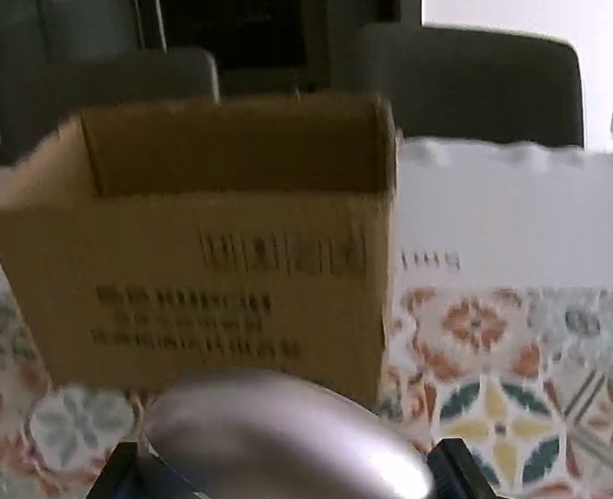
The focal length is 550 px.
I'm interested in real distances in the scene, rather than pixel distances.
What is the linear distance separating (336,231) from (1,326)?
33.2 cm

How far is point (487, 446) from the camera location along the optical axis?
30.9cm

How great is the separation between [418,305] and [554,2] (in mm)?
1281

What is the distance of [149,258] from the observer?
0.285 meters

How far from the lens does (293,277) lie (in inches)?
11.02

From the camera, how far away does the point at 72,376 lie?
357 mm

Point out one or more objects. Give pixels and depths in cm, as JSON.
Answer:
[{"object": "table", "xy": [593, 193], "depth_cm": 56.7}, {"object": "silver egg-shaped case", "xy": [293, 481], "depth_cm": 8.4}]

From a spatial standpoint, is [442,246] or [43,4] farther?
[43,4]

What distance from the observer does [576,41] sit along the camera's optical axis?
1351 millimetres

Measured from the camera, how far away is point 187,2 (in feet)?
5.456

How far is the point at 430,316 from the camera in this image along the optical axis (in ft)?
1.348

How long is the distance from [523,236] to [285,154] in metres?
0.247

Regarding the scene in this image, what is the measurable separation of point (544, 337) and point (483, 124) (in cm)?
51.3

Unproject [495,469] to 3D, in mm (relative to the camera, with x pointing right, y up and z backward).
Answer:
(113, -127, -294)

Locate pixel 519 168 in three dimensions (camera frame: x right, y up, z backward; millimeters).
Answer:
(252, 99, -617)

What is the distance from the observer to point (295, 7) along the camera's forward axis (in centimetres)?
164.6

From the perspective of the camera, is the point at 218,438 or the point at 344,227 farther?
the point at 344,227

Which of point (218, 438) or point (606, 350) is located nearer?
point (218, 438)
